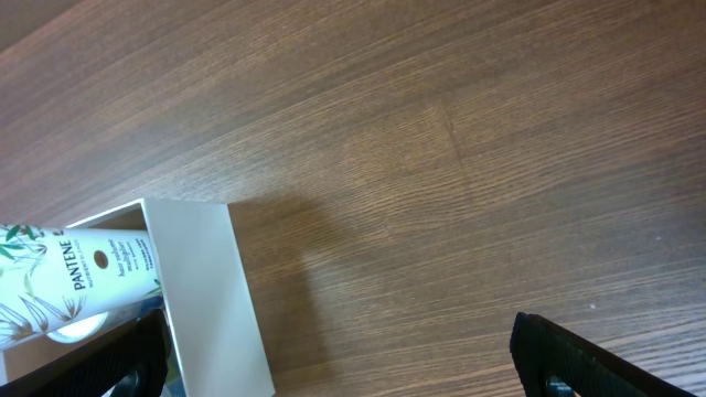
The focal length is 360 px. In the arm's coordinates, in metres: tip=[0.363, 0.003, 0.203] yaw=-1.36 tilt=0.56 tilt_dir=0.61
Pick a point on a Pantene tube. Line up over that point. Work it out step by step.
Pantene tube: pixel (77, 271)
Where the gripper would land: (410, 258)
Error right in the picture ≈ -0.178 m
Error up in the picture ≈ 0.000 m
Picture right, in the arm's axes = (cos(yaw), sin(yaw)) = (cos(-1.36), sin(-1.36)) = (0.209, -0.978)
Picture up, in the arm's axes = (-sin(yaw), cos(yaw)) = (0.978, 0.209)
Move = error right · picture right + error up · picture up = -0.178 · (0.209, -0.978) + 0.000 · (0.978, 0.209) = (-0.037, 0.174) m
New position = tip + move = (0.363, 0.003) + (-0.037, 0.174) = (0.326, 0.177) m
Distance to move = √((-0.037)² + 0.174²) = 0.178 m
Already lined up (within 0.02 m)? 0.178 ≥ 0.02, so no
